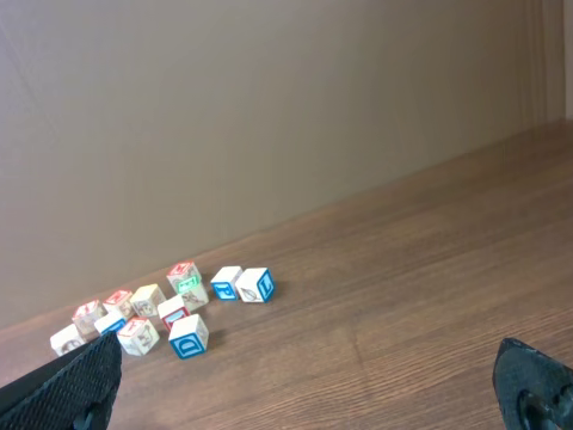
Input: gripper to the blue-edged cube at <188, 338>: go left or go right?
Output: Left
Input: State the distance between the gripper fingertips and the red-faced cube at <172, 309>. Answer in mm.
Output: 396 mm
